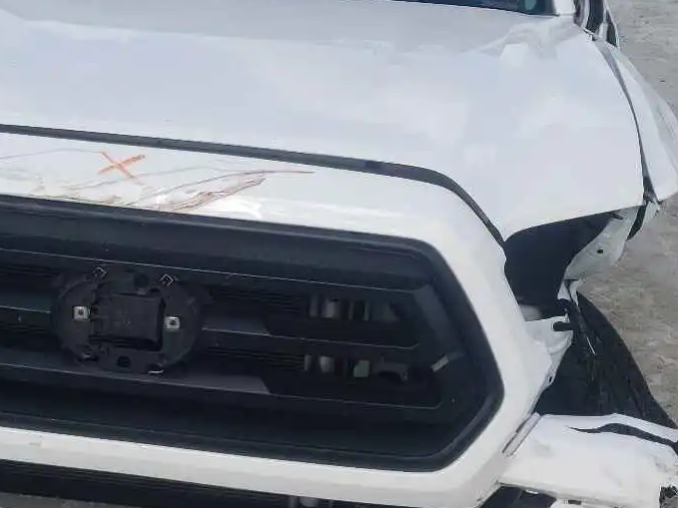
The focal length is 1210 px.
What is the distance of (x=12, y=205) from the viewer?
76.3 inches

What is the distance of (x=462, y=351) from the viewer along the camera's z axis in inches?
79.1

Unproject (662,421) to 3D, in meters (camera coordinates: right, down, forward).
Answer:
(0.65, 0.34, 2.55)

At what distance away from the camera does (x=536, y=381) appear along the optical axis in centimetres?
207

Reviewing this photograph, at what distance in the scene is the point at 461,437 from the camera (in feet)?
6.66

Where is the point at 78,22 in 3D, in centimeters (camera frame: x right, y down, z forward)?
(-57, -51, 260)

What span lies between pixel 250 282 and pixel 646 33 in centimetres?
1378

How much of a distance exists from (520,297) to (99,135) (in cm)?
81

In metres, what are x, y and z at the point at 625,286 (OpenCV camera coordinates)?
(1.28, 0.15, 5.69)

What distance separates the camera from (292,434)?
6.69ft

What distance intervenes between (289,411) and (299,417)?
2 centimetres

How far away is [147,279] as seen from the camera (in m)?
1.98

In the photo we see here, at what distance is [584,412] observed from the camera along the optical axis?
2.44 meters

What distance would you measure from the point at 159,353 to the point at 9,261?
29 cm

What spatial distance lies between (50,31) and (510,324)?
116 centimetres

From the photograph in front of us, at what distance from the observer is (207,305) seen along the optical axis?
6.61 feet

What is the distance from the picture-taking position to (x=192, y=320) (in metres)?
1.99

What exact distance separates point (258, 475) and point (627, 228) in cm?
87
